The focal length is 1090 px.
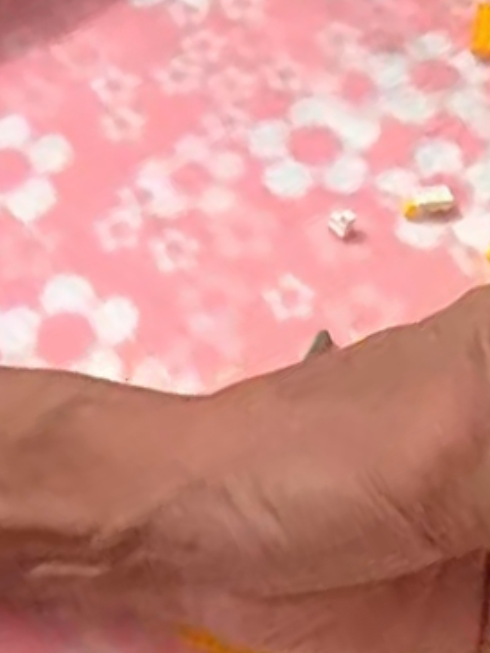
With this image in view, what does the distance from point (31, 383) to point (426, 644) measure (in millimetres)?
106

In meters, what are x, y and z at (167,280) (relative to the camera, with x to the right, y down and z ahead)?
(-0.024, -0.014, 0.339)

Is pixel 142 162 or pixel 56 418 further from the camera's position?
pixel 142 162

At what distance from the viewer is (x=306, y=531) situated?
207 mm

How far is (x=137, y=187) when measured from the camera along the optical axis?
35.8 cm

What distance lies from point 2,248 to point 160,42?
101 mm

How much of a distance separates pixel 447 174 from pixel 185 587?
17.9 cm

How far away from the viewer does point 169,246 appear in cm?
34.5

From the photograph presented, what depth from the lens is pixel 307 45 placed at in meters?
0.387

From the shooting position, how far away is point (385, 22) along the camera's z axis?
39.3 centimetres

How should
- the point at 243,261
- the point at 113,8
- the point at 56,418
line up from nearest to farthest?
the point at 56,418, the point at 243,261, the point at 113,8

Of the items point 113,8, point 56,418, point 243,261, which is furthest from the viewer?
point 113,8

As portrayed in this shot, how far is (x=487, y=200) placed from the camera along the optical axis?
0.349 m

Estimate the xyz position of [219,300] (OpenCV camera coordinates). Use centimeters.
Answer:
(-0.8, -0.8, 33.4)

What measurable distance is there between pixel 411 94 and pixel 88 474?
0.203 m

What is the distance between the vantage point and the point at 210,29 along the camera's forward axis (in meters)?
0.396

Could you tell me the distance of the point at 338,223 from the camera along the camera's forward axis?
34.2cm

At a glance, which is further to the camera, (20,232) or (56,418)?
(20,232)

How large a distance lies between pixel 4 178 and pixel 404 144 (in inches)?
5.22

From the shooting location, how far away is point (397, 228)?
34.5 cm

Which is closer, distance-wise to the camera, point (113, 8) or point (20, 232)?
point (20, 232)

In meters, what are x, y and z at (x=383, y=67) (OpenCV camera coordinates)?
(0.048, -0.091, 0.380)

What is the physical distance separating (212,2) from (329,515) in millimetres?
253
